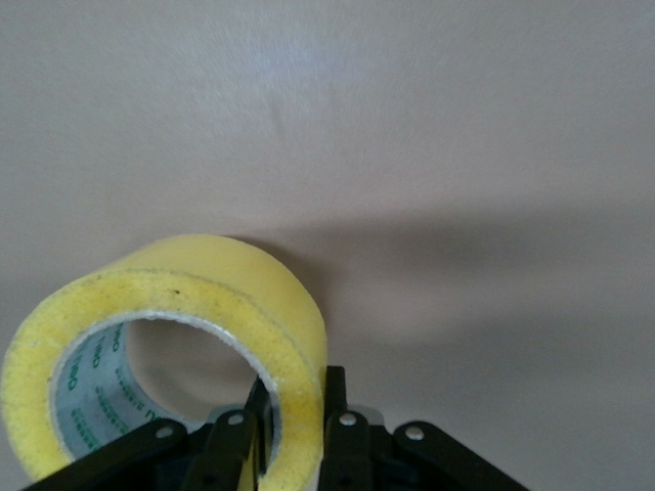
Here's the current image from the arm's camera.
Along the camera's viewing axis, the tape at <175, 308> is 0.12 m out.
The distance separating the spot at pixel <136, 152> and the spot at pixel <246, 310> is roughly 0.11 m.
Measured from the camera, the farther of the spot at pixel <38, 159> and the spot at pixel <246, 310> is the spot at pixel <38, 159>.
Along the camera's viewing axis, the spot at pixel <396, 392> is 0.21 m out.
In camera coordinates, the spot at pixel <250, 181> has a depth of 0.18 m.
The spot at pixel <249, 169> sits 0.18 m from the camera.
Seen from the camera, the spot at pixel <136, 152> lies at a depth of 0.18 m.
The z-distance from the camera to the spot at pixel <200, 416> is 0.20 m.
